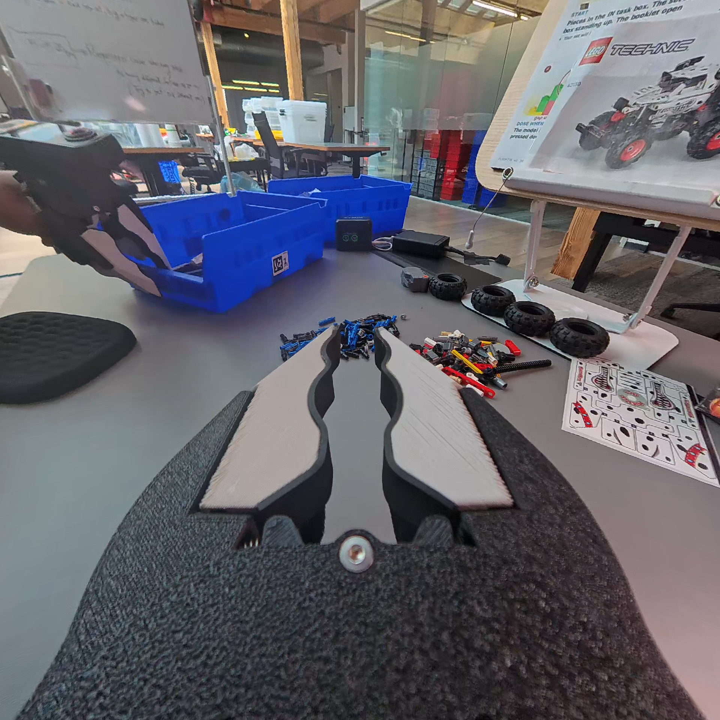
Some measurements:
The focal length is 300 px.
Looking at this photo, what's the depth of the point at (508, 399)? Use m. 0.284 m
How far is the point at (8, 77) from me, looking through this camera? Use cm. 150.4 cm
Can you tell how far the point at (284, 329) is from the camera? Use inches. 15.1 in
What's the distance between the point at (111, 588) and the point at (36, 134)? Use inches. 15.9 in
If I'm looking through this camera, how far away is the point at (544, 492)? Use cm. 6.6 cm
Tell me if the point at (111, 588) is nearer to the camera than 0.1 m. yes
